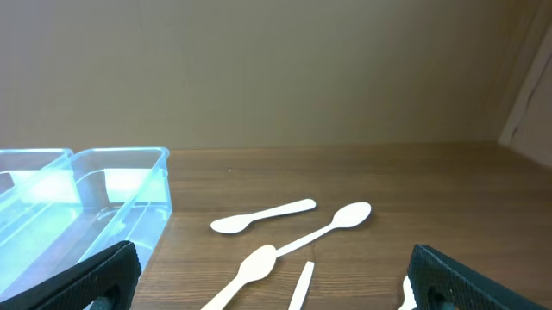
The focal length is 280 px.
### Work out how far the spot at <143, 251> is from the camera's viewpoint.
0.332 meters

### Which lies at a shorter distance from the camera: the spot at <215, 224> or the spot at <408, 195>?
the spot at <215, 224>

### need distance the spot at <393, 286> to the spot at <189, 71>
0.504 meters

### Is the spot at <320, 259> nearer than 0.6 meters to the camera or not? (Y/N)
Y

### Check: the spot at <393, 286> nearer than 0.44 meters to camera? (Y/N)
Y

### Can you tell me whether the spot at <152, 164> or the spot at <189, 71> is closer to the camera?
the spot at <152, 164>

